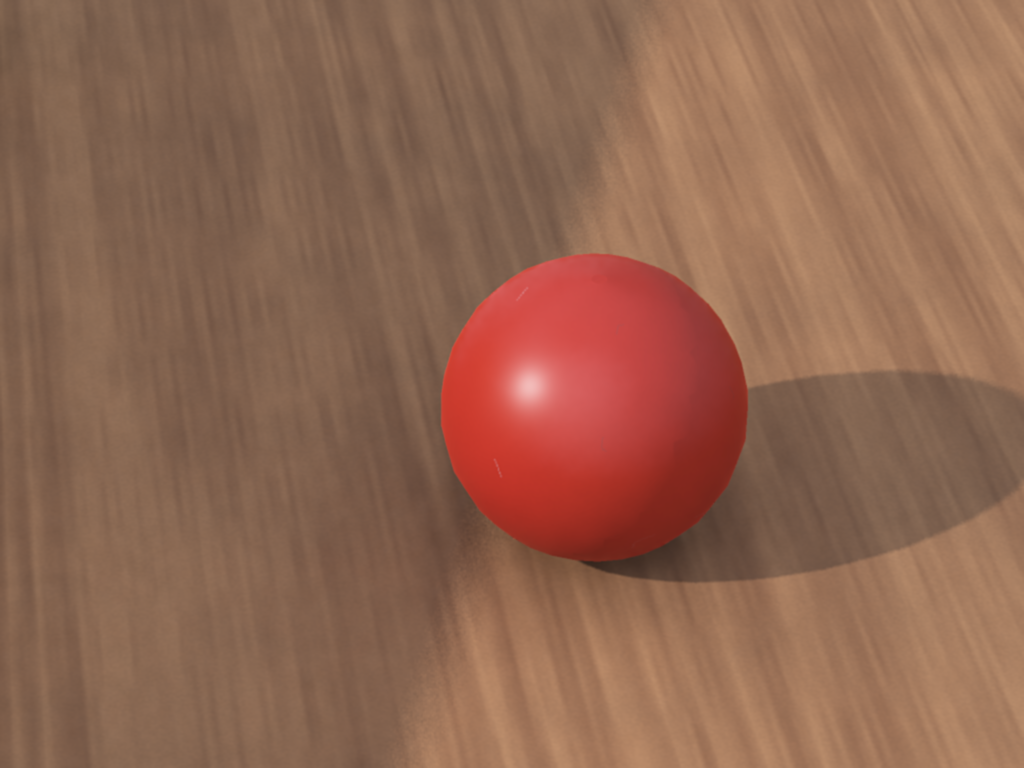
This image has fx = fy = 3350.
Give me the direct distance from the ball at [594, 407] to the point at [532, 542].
about 3.4 cm
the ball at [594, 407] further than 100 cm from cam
no
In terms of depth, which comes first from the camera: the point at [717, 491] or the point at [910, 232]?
the point at [717, 491]
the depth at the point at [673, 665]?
about 60.2 cm
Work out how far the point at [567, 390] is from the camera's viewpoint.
about 59.1 cm
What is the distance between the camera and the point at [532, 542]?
about 61.0 cm
